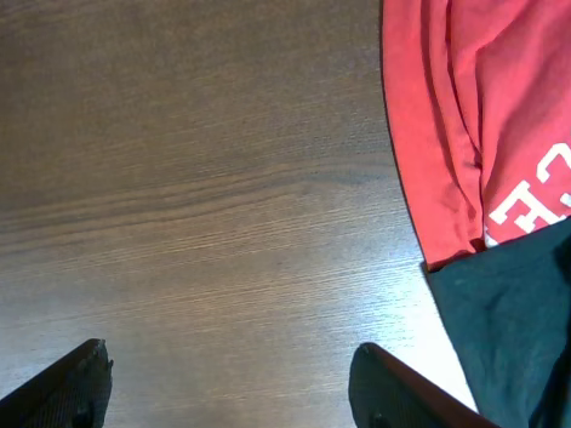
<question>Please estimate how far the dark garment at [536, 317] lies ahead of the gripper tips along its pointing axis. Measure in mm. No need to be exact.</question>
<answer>183 mm</answer>
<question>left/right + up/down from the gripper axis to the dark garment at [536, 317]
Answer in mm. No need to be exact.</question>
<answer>right 247 mm, then down 133 mm</answer>
